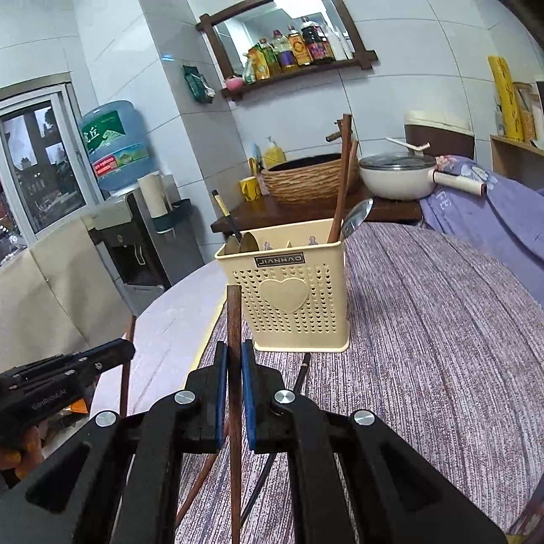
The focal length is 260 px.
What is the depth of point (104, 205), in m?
0.95
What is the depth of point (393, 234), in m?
0.51
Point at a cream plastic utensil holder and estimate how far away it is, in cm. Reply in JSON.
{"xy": [294, 289], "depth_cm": 27.4}
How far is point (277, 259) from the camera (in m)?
0.26
